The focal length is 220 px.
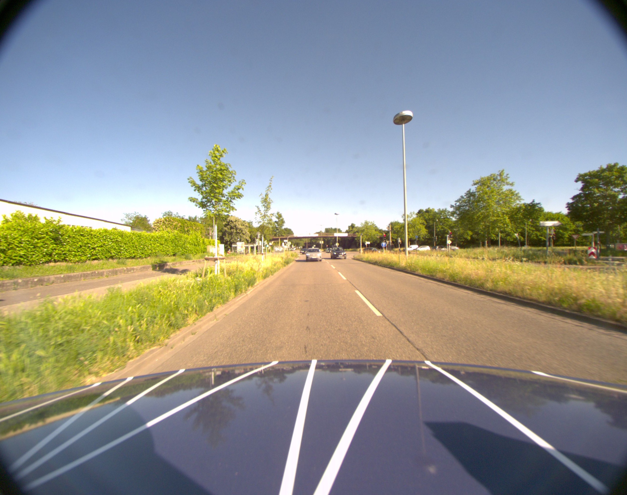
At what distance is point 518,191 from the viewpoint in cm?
3388

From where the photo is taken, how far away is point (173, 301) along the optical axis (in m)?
5.47

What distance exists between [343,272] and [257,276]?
5862 millimetres

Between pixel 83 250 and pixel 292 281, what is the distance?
10.1 metres

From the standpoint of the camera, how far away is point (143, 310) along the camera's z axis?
4.65 metres

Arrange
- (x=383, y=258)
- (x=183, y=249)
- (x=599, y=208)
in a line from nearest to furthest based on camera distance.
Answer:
(x=383, y=258) < (x=183, y=249) < (x=599, y=208)

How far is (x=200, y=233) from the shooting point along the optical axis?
1082 inches

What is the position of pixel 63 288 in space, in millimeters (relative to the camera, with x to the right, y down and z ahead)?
(-9019, 1398, 7894)

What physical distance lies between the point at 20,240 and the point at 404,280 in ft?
50.1

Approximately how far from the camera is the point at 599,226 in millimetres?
28270

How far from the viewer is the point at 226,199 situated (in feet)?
30.4

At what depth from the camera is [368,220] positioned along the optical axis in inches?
3008

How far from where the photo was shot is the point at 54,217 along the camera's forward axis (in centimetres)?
1086

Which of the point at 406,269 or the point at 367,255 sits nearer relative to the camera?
the point at 406,269

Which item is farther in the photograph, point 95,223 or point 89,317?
point 95,223

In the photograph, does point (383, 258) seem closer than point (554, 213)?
Yes

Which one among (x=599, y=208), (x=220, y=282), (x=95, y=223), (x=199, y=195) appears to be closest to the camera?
(x=220, y=282)

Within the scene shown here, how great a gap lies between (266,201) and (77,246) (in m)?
10.7

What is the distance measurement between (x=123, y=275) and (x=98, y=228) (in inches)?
200

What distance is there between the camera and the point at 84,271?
368 inches

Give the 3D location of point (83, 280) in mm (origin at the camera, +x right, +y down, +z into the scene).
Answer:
(-9363, 1211, 8909)

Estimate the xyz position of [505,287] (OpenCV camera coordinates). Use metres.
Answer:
(5.69, 1.11, 6.58)

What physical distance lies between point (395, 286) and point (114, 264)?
14075mm
